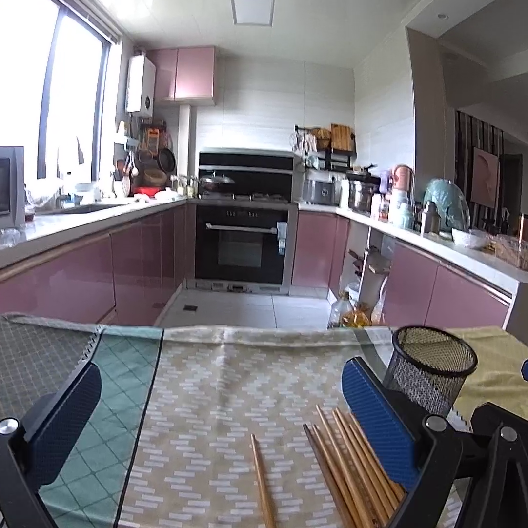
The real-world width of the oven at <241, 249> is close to 77 centimeters.
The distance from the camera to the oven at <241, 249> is 248 centimeters.
